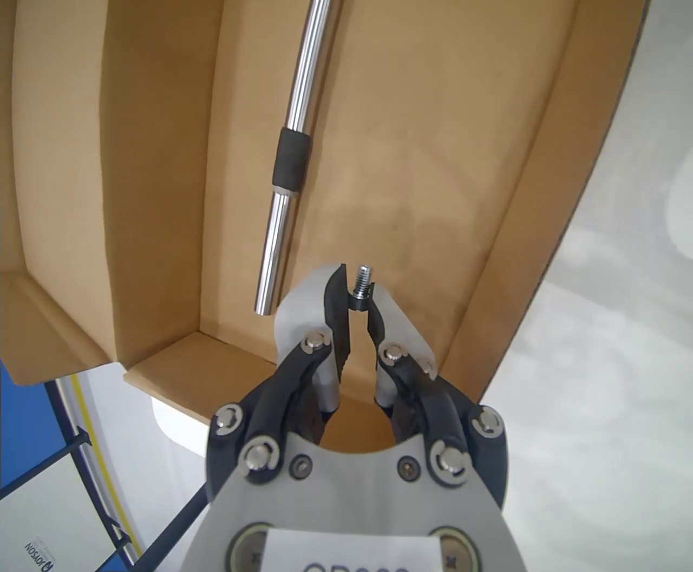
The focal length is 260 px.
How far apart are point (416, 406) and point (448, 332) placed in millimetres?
99

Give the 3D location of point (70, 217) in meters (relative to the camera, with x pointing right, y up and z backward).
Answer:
(-0.170, 0.045, -0.152)

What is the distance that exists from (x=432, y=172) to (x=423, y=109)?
0.03m

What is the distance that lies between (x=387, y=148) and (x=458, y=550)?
0.16m

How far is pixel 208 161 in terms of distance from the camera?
0.18m

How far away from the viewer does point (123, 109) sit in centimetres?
13.2

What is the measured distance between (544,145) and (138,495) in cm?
273.9

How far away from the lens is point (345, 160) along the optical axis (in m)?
0.15

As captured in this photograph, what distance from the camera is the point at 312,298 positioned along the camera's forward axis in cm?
11.0

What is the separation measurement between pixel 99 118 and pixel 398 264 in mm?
183

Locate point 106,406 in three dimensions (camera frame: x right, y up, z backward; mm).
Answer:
(-1485, -753, -1556)

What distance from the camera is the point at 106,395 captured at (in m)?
1.53

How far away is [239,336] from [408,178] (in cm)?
16.8

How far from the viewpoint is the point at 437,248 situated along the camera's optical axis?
0.499 feet

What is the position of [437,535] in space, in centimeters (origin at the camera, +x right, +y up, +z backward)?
(1.9, -4.9, -4.8)

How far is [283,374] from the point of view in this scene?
0.08 meters

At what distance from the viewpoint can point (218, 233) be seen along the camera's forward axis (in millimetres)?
191

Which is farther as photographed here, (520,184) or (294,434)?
(520,184)

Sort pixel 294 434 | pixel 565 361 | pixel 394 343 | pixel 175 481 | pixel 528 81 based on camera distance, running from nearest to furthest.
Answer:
pixel 294 434 < pixel 394 343 < pixel 528 81 < pixel 565 361 < pixel 175 481

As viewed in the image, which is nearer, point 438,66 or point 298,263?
point 438,66

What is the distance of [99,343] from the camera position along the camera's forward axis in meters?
0.17

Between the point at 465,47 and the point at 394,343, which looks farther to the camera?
the point at 465,47

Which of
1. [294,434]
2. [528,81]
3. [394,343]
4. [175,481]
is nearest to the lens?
[294,434]
